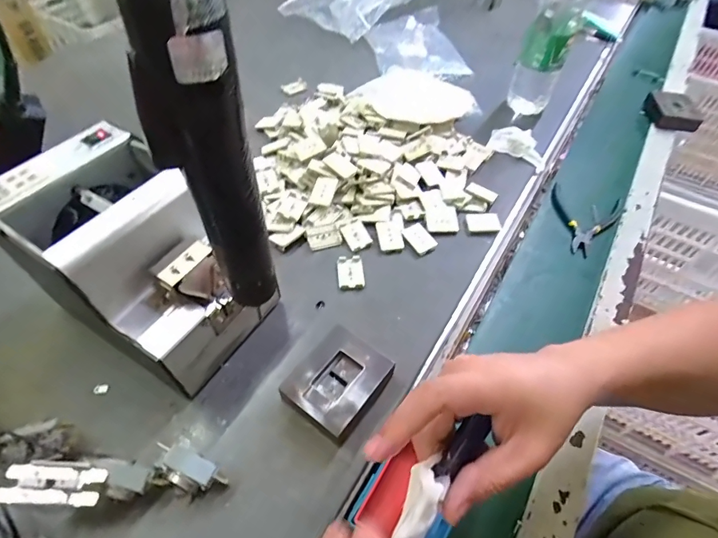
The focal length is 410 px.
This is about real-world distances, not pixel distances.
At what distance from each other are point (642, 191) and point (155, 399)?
0.672 meters

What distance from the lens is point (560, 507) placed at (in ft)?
1.134

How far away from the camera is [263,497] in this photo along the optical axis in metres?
0.317

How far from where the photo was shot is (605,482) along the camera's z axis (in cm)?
44.7

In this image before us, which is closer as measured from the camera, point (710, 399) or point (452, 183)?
point (710, 399)

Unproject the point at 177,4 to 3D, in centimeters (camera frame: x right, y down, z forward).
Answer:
(-6.2, -9.1, 14.2)

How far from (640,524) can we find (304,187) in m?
0.478

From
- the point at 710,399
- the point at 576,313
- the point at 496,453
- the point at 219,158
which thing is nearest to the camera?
the point at 219,158

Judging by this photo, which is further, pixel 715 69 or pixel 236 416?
pixel 715 69

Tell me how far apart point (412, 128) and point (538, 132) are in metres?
0.724

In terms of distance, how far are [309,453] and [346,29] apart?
70.1 cm

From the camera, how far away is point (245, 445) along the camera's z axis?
34.2 cm

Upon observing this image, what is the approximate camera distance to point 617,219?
1.829 feet

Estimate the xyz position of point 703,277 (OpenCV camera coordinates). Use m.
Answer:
(0.722, 0.018, 0.862)

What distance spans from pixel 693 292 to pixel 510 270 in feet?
2.207

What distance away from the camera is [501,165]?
57.6cm

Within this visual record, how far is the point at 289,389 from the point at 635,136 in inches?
26.97

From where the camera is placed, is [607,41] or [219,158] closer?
[219,158]

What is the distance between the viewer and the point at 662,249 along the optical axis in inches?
33.96

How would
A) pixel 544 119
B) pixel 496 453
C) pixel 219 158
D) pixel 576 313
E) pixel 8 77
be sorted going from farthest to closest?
1. pixel 544 119
2. pixel 576 313
3. pixel 8 77
4. pixel 496 453
5. pixel 219 158

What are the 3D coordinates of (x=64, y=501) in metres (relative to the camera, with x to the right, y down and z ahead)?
(-0.197, 0.155, 0.275)

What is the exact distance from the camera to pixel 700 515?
0.332m

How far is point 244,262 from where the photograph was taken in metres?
0.258
